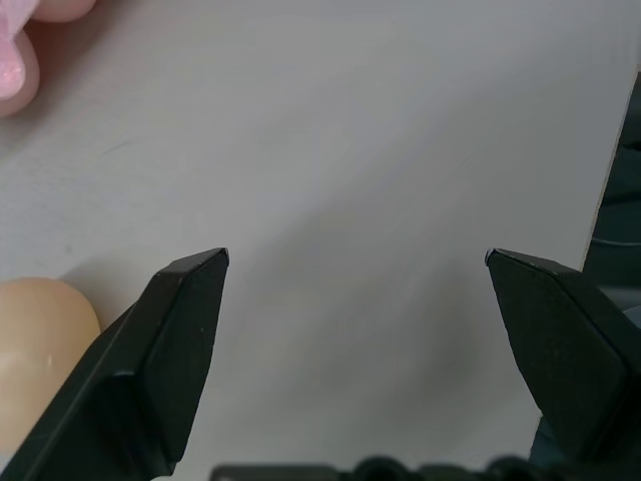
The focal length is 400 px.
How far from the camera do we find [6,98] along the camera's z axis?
0.139 m

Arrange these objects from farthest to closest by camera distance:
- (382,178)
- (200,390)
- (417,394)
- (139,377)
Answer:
(382,178) → (417,394) → (200,390) → (139,377)

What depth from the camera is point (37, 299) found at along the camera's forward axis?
0.110 metres

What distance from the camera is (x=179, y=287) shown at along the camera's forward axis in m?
0.073

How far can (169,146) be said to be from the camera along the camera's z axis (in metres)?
0.147

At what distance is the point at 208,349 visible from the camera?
88 mm

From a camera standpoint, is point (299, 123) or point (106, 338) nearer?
point (106, 338)

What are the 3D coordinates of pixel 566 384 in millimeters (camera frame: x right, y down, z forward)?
(45, 26, 71)

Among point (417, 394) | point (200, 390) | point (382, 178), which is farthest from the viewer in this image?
point (382, 178)

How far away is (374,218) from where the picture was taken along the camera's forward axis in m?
0.133

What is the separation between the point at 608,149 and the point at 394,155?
0.079 m

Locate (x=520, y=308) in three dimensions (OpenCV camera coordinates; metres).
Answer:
(0.045, 0.015, 0.088)

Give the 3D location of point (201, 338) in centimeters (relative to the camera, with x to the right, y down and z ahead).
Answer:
(-2.5, 2.0, 8.2)

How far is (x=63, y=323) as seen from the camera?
11.1cm

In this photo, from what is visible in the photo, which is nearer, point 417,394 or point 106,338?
point 106,338

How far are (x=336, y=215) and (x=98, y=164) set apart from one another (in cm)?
9.1

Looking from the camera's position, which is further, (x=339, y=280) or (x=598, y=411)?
(x=339, y=280)

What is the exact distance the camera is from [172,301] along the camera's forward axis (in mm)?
69

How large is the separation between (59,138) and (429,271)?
145 mm

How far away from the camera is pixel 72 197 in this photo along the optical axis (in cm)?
14.4

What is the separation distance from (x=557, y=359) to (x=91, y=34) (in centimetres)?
19.5

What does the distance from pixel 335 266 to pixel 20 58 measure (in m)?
0.132

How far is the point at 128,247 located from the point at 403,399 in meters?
0.104
